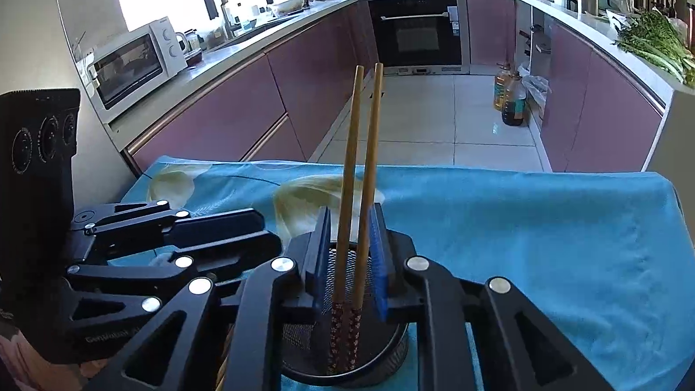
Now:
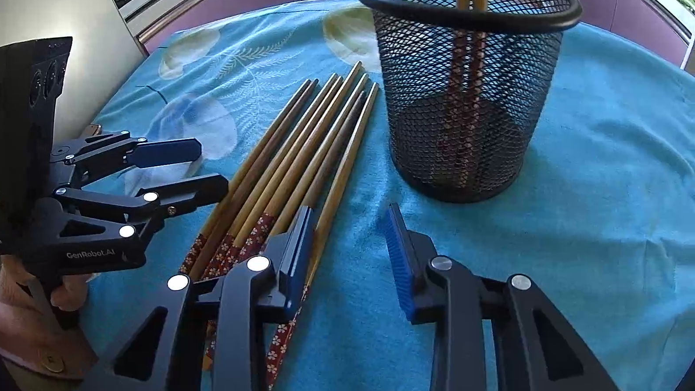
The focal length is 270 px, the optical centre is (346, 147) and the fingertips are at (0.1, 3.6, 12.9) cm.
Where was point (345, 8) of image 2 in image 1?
[293, 185]
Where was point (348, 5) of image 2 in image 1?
[296, 181]
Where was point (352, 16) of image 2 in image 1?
[298, 197]
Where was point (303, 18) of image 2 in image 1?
[260, 191]
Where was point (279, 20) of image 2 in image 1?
[240, 188]
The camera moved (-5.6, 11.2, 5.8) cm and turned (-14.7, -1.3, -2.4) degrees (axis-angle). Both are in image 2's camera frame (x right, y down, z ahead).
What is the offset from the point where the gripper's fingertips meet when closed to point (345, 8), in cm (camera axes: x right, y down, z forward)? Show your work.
In image 1: (293, 185)
Lens distortion: too large to triangulate
Depth by eye ≈ 26.9 cm
Right of the camera ≈ -0.2 cm
Down from the camera ≈ -15.4 cm
From the fingertips = (right, down, depth) - fingertips = (-0.2, -15.4, 26.9) - (0.1, 3.6, 12.9) = (-0.3, -19.0, 14.0) cm
Between the fingers? no
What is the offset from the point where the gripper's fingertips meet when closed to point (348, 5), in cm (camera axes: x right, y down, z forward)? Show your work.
In image 1: (296, 181)
Lens distortion: too large to triangulate
Depth by eye ≈ 27.2 cm
Right of the camera ≈ 0.1 cm
Down from the camera ≈ -15.9 cm
From the fingertips = (right, down, depth) - fingertips = (0.1, -15.9, 27.2) - (0.1, 3.6, 12.9) = (0.0, -19.5, 14.3) cm
Between the fingers? no
